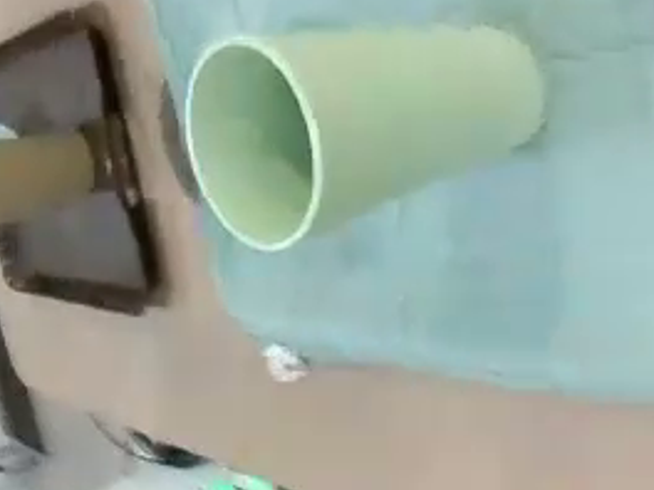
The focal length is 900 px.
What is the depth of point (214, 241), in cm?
66.9
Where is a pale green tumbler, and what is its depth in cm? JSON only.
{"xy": [318, 127], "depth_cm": 31.8}
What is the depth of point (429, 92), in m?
0.352
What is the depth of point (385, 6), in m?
0.479
